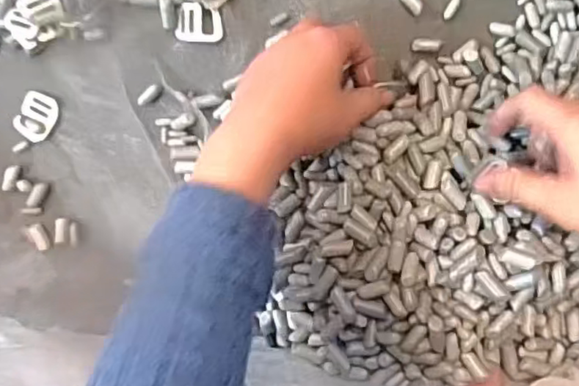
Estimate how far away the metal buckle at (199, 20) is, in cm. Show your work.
Edge pixels: (174, 30), (224, 30)
Actual size: about 3.5 cm
Size in the image = 224 - 174 = 50 px
Focal length: about 580 px
Distance from the camera = focal length * actual size / size in the image = 580 * 3.5 / 50 = 40.6 cm
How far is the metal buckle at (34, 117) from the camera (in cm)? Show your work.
Edge pixels: (50, 94), (26, 141)
Actual size: about 3.8 cm
Size in the image = sqrt((50 - 26)^2 + (141 - 94)^2) = 53 px
Distance from the camera = focal length * actual size / size in the image = 580 * 3.8 / 53 = 41.6 cm
